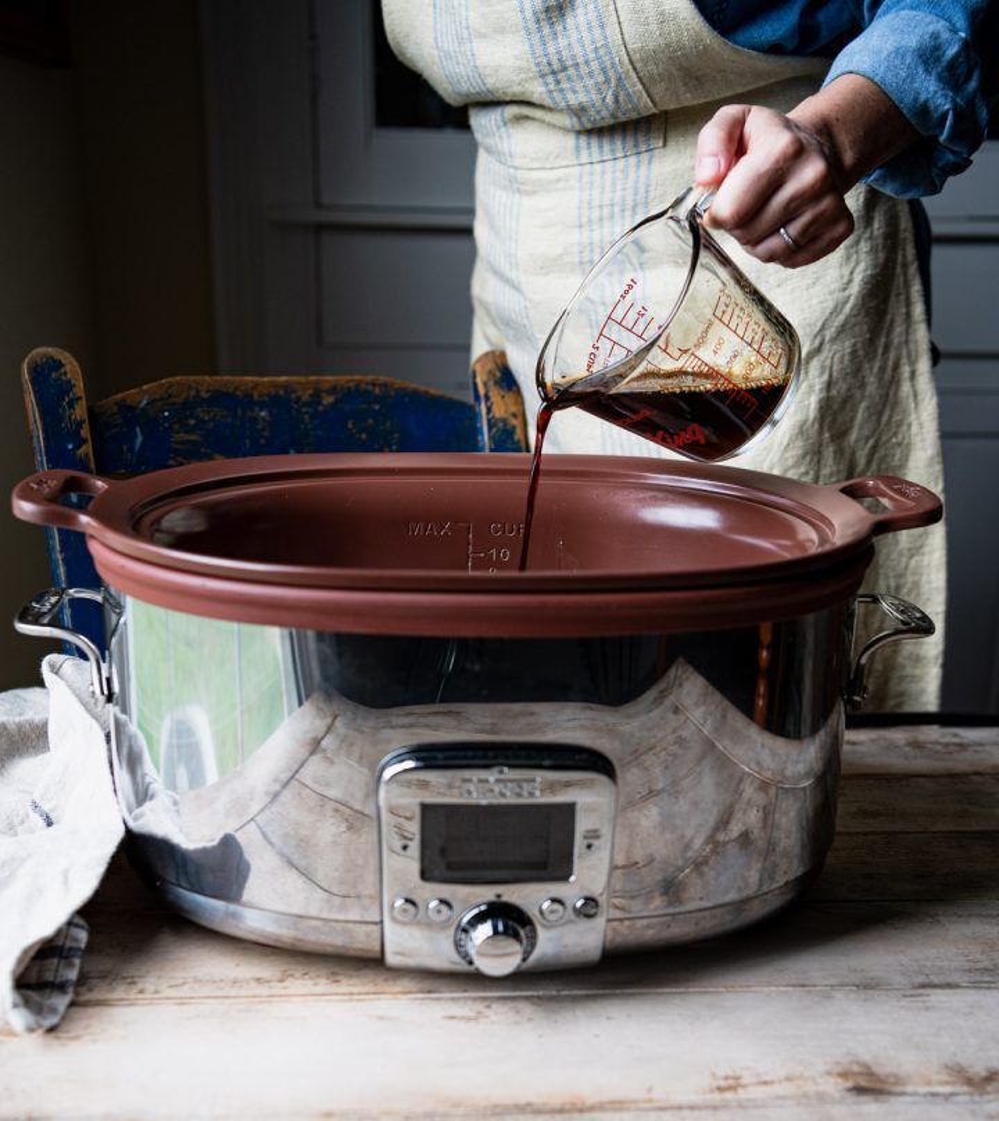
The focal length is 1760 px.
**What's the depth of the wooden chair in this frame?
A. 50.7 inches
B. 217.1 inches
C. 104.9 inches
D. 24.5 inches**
A

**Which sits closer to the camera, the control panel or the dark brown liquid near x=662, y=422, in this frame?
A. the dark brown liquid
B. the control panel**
B

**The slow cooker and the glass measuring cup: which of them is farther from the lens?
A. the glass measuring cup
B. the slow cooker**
A

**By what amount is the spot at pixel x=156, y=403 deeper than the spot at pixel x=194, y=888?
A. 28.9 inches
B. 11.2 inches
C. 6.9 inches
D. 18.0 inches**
D

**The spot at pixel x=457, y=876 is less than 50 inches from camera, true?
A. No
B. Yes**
B

